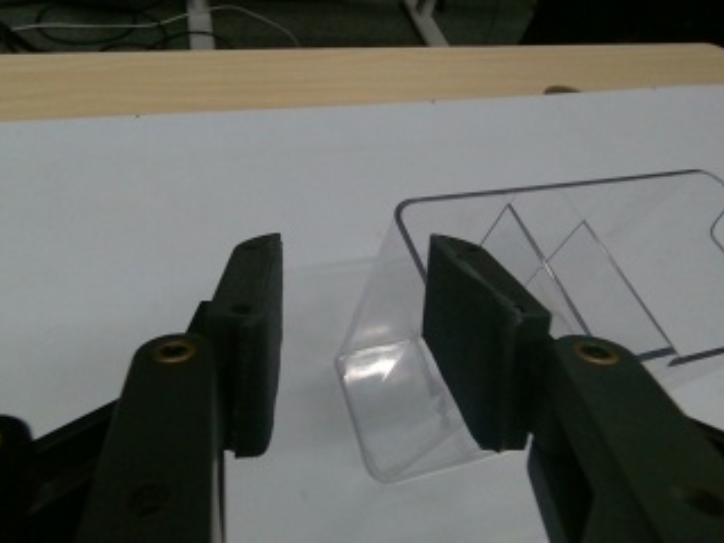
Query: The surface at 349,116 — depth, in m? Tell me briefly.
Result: The surface at 349,116 sits 0.325 m from the camera.
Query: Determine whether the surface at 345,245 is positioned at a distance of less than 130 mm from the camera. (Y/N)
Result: N
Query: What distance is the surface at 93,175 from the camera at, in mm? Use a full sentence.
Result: Measured from the camera, the surface at 93,175 is 254 mm away.
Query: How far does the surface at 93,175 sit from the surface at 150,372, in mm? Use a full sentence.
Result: A straight line from the surface at 150,372 to the surface at 93,175 would be 230 mm long.
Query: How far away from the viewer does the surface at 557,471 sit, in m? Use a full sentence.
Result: In this image, the depth of the surface at 557,471 is roughly 0.075 m.
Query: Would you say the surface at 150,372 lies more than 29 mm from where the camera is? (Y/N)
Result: Y
